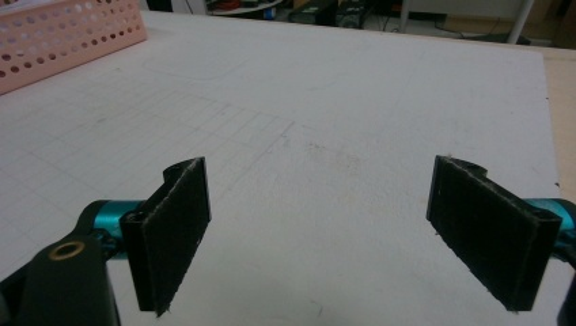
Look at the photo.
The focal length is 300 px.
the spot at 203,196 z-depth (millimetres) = 96
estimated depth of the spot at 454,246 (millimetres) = 88
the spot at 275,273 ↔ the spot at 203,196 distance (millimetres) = 83
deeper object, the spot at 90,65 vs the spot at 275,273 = spot at 90,65
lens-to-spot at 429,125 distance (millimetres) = 252
